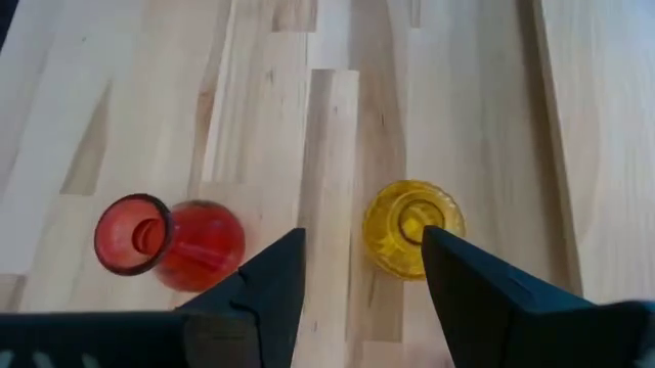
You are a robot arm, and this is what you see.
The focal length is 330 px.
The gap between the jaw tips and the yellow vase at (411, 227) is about 73 millimeters.
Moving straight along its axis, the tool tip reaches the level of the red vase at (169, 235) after 55 millimeters.
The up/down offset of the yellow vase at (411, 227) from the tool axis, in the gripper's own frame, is 28 millimeters down.
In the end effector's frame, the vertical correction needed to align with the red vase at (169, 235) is 30 millimeters down.
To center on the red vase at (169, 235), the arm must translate left.
